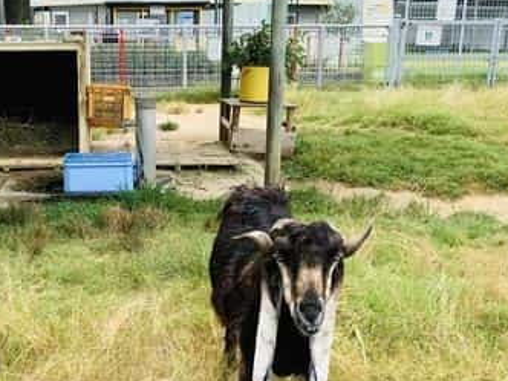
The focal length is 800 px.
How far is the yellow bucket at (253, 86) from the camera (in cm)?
818.0
